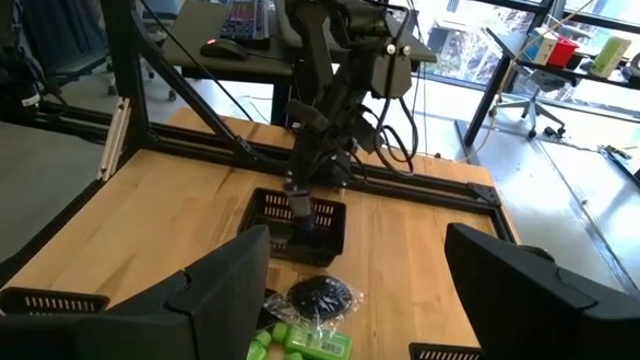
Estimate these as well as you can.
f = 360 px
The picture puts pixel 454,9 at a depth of 310.5cm.
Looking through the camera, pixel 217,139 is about 74.3cm away.
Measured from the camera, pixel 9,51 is 63.7cm away.
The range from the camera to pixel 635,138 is 310.5cm.
